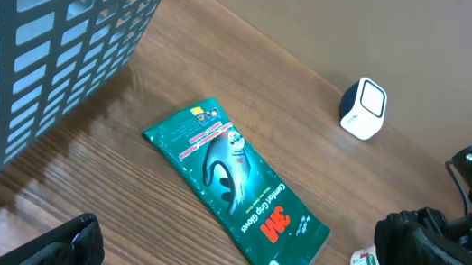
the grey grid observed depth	22.8 centimetres.
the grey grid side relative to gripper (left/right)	Left.
